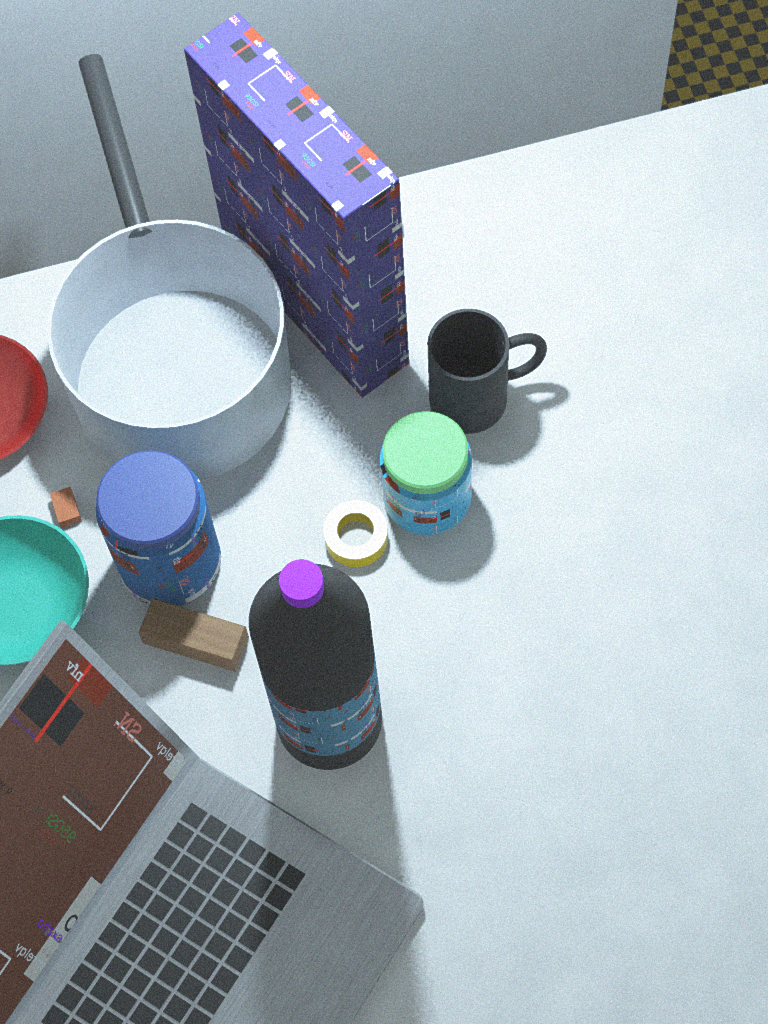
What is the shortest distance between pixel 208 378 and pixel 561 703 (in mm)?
432

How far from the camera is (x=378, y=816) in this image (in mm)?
1608

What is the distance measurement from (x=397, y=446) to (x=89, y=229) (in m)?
0.788

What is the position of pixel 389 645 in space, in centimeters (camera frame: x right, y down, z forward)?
(0.5, 11.2, 166.7)

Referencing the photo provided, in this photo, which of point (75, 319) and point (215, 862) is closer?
point (215, 862)

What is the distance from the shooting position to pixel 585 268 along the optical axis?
5.928 feet

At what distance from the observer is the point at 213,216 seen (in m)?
2.329

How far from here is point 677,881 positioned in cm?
157.8

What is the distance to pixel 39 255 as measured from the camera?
7.559 ft

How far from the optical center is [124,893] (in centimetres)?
157.8

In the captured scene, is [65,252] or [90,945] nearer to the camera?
[90,945]

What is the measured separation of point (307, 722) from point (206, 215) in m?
0.969

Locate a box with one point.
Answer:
(304, 201)

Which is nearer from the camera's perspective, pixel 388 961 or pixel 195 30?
pixel 388 961

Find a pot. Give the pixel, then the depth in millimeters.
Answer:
(168, 328), 1793 millimeters

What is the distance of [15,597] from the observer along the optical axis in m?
1.693

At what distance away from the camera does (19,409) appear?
176.5 cm

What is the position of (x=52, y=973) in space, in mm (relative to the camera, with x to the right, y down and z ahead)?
(-260, 362, 1555)

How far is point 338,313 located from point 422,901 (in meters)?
0.487
